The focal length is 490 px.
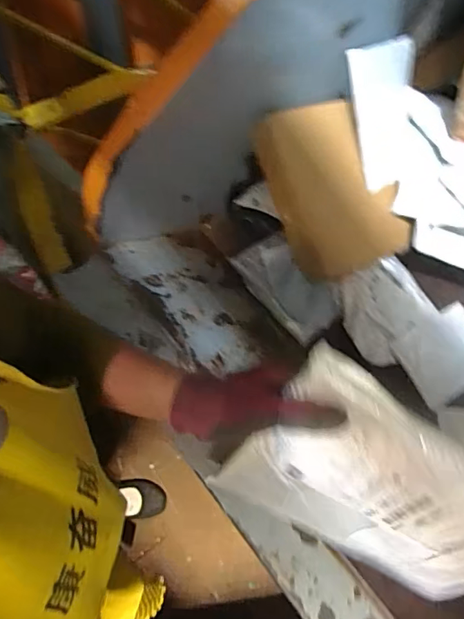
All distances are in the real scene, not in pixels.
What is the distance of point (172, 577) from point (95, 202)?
1.012 m

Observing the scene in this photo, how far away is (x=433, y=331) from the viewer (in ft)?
2.262

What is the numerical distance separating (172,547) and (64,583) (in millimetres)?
1032

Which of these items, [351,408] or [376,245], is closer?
[351,408]

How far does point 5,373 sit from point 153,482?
42.43 inches

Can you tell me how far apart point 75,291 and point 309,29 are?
481mm

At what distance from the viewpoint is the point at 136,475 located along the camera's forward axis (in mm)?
1284

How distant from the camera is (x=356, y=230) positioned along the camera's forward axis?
67.9cm

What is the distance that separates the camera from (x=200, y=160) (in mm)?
720

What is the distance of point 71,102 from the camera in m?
0.530

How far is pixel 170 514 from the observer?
1.253 m

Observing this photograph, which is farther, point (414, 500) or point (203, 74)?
point (203, 74)

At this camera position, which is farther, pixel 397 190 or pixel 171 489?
pixel 171 489

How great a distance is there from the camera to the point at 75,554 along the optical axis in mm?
300

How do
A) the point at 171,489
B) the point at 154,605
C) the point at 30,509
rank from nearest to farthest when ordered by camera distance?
the point at 30,509 < the point at 154,605 < the point at 171,489

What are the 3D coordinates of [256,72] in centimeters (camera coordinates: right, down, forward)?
(3.5, -33.6, 69.7)

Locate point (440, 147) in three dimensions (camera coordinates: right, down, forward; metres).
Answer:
(0.294, -0.228, 0.694)

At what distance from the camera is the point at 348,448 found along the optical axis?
1.225 feet

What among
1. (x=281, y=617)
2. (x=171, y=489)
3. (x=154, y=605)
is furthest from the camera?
(x=171, y=489)

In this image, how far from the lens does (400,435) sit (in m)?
0.352

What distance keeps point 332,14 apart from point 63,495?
669 mm

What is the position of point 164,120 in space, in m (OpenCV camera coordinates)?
(-0.098, -0.274, 0.708)

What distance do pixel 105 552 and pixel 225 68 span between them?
631 mm
